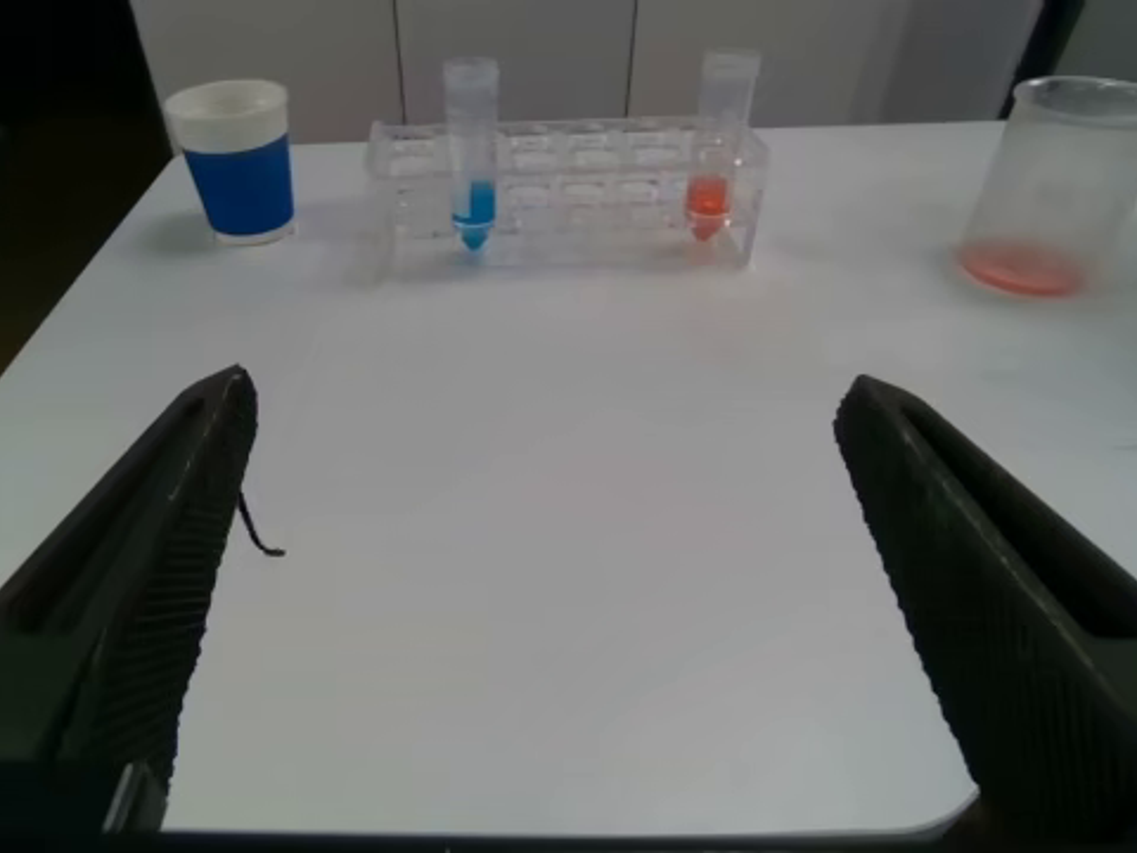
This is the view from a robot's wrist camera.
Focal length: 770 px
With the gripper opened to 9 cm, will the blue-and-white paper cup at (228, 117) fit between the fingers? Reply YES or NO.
YES
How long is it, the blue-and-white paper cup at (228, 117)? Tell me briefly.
around 10.7 cm
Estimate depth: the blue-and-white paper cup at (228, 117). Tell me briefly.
About 46.3 cm from the camera.
